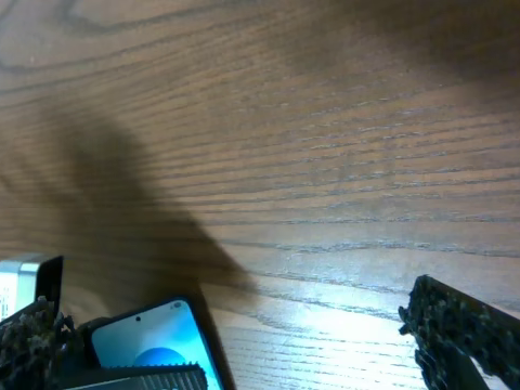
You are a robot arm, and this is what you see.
<question>how much distance between gripper fingers and the phone
No need to be exact.</question>
<answer>0.17m</answer>
